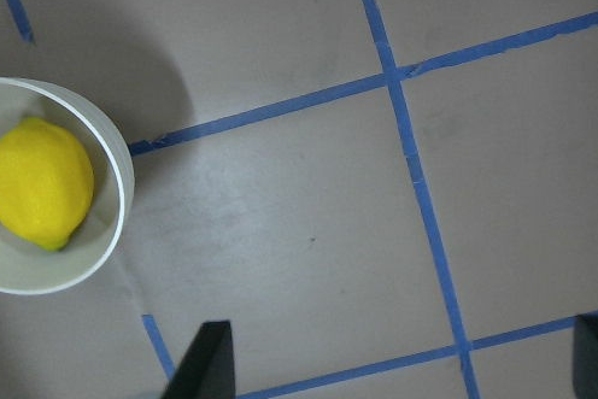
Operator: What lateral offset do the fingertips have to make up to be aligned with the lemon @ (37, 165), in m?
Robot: Left: 0.226 m
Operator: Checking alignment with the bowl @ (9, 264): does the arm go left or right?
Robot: Left
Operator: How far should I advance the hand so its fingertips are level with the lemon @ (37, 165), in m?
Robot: About 0.214 m
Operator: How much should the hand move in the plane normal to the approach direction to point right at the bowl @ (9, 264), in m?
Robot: Left: 0.261 m / down: 0.065 m
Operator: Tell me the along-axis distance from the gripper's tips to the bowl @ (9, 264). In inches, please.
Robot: About 9.1 in
